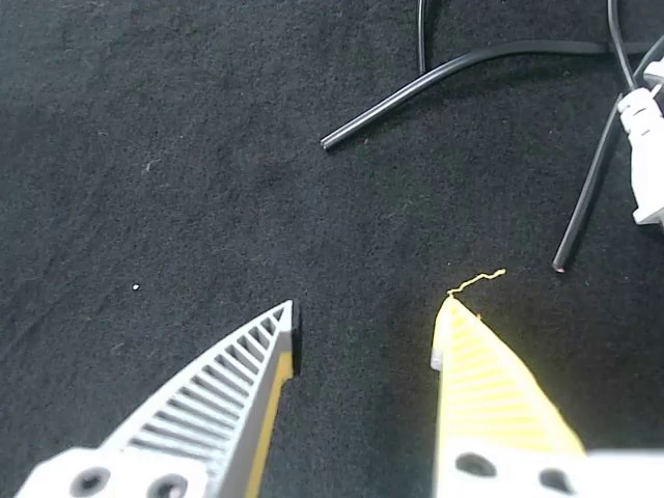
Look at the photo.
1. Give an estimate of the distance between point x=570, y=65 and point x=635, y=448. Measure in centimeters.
Approximately 12.1cm.
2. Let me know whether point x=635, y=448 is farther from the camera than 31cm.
No.
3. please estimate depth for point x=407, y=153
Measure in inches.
Approximately 6.6in.
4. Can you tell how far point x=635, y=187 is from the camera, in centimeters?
Approximately 14.1cm.
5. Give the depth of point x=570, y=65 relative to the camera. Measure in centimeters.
Approximately 16.2cm.
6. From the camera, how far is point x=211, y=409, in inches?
Approximately 3.6in.
